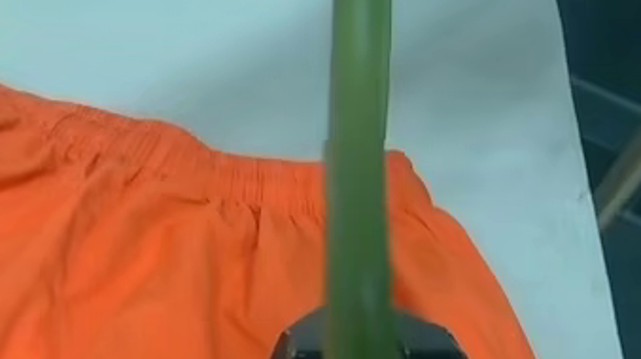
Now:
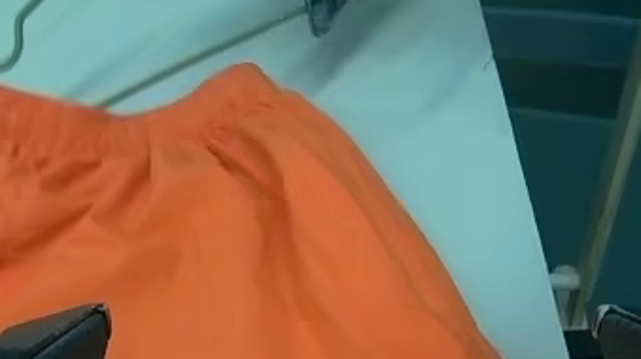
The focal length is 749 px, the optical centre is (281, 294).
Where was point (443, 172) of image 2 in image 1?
[535, 326]
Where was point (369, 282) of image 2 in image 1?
out of view
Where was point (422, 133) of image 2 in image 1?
[512, 266]
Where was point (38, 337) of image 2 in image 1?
on the gripper
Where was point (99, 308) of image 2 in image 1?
on the gripper
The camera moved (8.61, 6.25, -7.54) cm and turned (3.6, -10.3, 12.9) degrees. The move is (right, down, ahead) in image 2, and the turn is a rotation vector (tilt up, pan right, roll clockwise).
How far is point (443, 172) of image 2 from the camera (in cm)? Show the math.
Same point in image 1: (535, 326)
Lens distortion: small
Without the rotation = (535, 326) rotated by (-3.6, 10.3, -12.9) degrees = (703, 299)
Disparity in x = 703 − 443 = 260 px
Pixels from centre = 703 − 281 = 422 px
Depth = (focal length × move right − pixels from centre × move ahead) / disparity = (749 × 8.61 − 422 × (-7.54)) / 260 = (6448.89 − (-3181.88)) / 260 = 9630.77 / 260 = 37.0 cm
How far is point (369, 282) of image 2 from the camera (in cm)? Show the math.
Same point in image 1: out of view, so can't triangulate
Depth by eye ≈ 30.7 cm
